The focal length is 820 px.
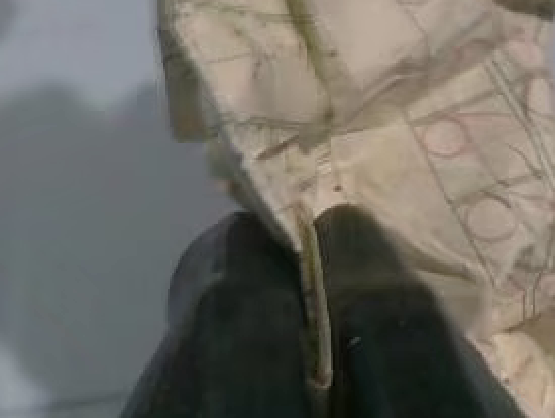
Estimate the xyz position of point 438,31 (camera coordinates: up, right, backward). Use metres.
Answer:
(0.026, 0.023, -0.119)

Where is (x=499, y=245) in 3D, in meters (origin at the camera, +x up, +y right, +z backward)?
(-0.005, 0.033, -0.124)

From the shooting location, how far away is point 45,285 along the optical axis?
0.148m

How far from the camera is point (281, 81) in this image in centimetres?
10.1

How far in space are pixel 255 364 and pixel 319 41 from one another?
55mm

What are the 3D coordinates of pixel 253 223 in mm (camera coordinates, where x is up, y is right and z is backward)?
(-2, -3, -96)

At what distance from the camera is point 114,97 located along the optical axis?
0.187m

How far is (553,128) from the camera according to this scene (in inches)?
5.25

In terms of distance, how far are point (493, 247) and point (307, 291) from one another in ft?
0.179

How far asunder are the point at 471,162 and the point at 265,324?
0.212ft

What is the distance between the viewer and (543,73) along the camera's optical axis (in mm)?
133

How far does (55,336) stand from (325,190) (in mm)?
63

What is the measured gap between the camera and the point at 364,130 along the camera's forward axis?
4.65 inches

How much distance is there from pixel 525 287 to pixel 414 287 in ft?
0.200

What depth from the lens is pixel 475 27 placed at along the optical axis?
12.4 centimetres

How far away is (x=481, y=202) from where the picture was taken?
0.404 feet

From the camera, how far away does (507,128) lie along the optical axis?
0.128m

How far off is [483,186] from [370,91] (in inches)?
0.96
